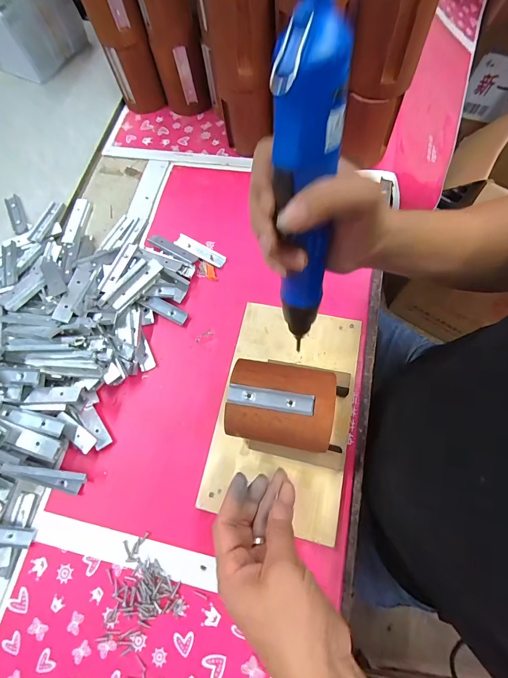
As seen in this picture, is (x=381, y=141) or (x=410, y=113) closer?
(x=381, y=141)

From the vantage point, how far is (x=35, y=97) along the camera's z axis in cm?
58.8

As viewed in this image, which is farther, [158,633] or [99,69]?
[99,69]

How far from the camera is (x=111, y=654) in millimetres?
305

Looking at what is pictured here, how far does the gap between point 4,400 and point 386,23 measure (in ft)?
1.83

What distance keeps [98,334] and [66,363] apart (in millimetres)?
47

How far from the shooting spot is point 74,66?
2.041 feet

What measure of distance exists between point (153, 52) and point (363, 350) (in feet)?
1.82

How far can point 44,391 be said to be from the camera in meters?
0.36

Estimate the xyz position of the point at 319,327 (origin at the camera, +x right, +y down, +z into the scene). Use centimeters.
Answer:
(8.0, -1.4, 39.4)

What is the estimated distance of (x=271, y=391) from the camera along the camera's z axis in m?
0.29

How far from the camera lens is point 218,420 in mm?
374

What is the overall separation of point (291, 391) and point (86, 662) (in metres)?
0.32

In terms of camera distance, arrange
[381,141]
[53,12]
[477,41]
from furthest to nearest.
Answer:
1. [477,41]
2. [53,12]
3. [381,141]

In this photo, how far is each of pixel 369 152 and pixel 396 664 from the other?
1144 mm

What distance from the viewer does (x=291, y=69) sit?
151 millimetres

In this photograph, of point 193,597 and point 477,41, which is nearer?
point 193,597

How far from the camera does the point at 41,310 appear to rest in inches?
15.13

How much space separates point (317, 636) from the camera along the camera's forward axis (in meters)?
0.21

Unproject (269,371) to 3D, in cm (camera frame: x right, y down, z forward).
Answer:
(1.5, 3.1, 30.9)

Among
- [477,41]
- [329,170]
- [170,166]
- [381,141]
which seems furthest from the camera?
[477,41]

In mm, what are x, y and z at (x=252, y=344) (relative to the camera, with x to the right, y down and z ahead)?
(-2, 6, 396)

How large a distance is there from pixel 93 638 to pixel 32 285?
0.40 m
